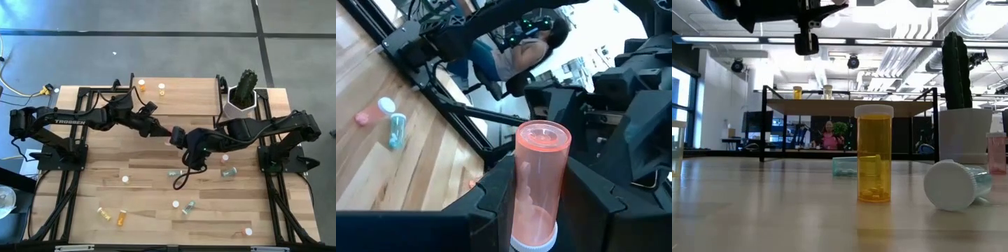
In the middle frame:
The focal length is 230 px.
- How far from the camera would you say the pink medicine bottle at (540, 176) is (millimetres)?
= 94
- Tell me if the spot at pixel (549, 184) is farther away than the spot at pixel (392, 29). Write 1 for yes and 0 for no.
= 0
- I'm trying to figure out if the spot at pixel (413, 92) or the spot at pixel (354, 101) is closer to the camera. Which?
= spot at pixel (354, 101)
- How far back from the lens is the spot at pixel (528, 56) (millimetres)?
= 1754
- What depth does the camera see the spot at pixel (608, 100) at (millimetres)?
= 177
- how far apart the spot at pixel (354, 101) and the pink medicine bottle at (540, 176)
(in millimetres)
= 406
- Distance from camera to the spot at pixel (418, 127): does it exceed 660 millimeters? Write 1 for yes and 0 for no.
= 0
